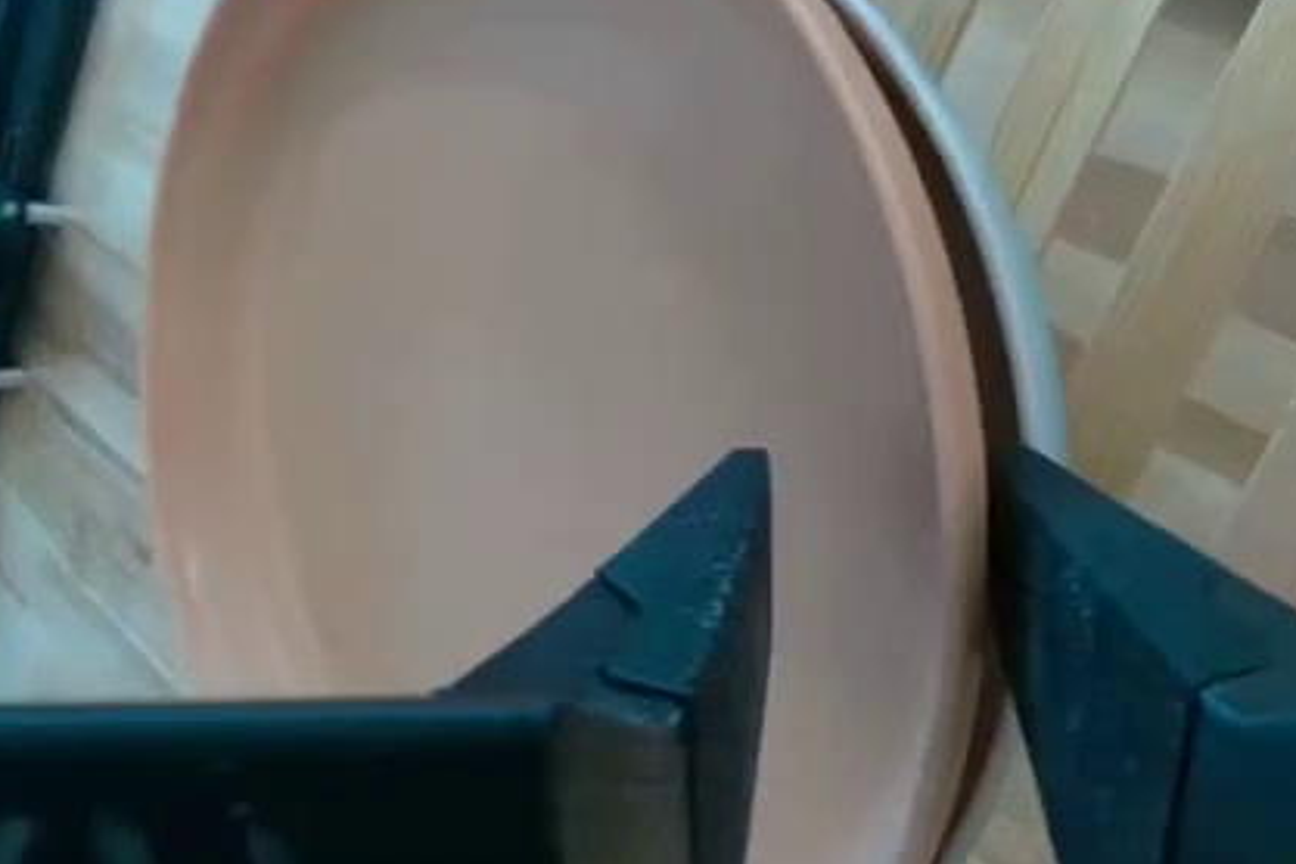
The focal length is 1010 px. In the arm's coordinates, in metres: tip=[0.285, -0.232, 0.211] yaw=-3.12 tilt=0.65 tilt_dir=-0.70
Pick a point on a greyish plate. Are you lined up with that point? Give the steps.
Greyish plate: pixel (1011, 349)
Where the gripper would land if it went straight down: (923, 482)
Gap right in the picture ≈ 0.012 m
Gap up in the picture ≈ 0.015 m
Picture right, in the arm's axes = (cos(yaw), sin(yaw)) = (cos(-3.12), sin(-3.12)) = (-1.000, -0.022)
Picture up, in the arm's axes = (-sin(yaw), cos(yaw)) = (0.022, -1.000)
Move = gap right · picture right + gap up · picture up = 0.012 · (-1.000, -0.022) + 0.015 · (0.022, -1.000) = (-0.012, -0.015) m
Goal = tip + move = (0.285, -0.232) + (-0.012, -0.015) = (0.273, -0.247) m
Length of the move = √((-0.012)² + (-0.015)²) = 0.019 m
Lined up (within 0.02 m)? 0.019 < 0.02, so yes
